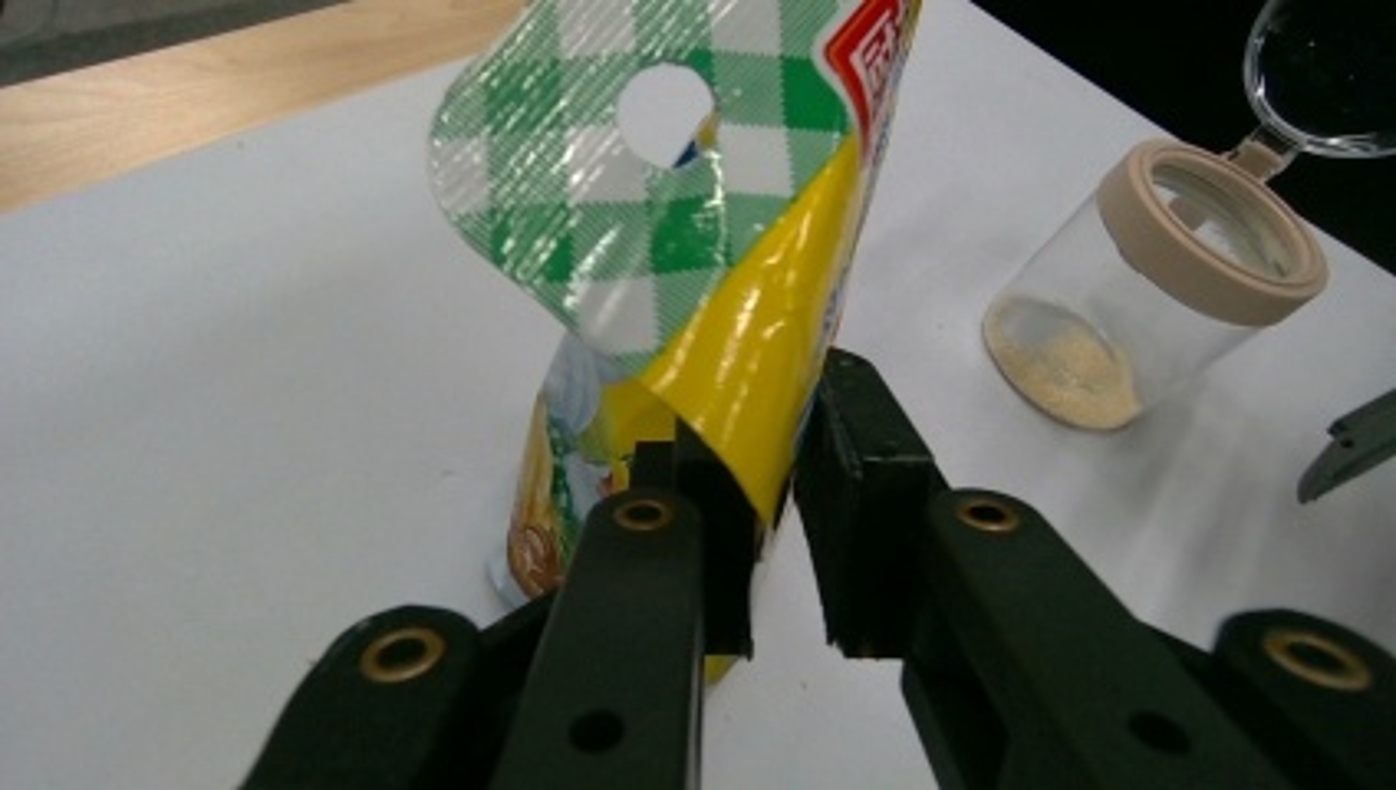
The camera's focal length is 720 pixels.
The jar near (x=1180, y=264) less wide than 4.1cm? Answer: No.
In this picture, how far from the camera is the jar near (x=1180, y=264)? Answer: Somewhere near 23.8cm.
